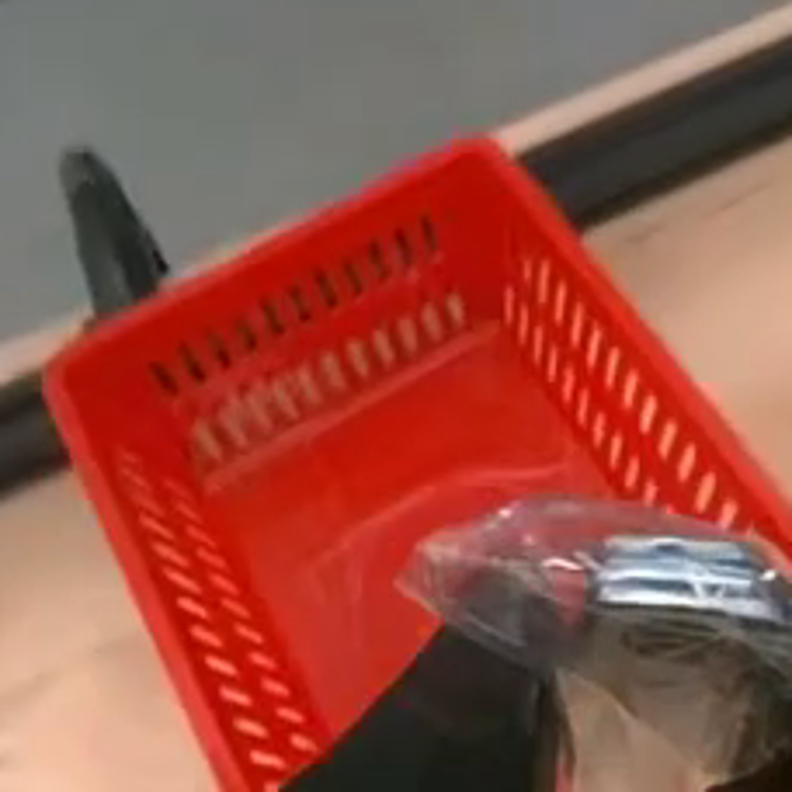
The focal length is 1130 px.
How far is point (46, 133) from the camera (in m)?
1.536
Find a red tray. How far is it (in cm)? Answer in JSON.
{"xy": [408, 369], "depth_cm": 29.1}
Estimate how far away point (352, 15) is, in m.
1.584
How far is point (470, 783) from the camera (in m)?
0.061
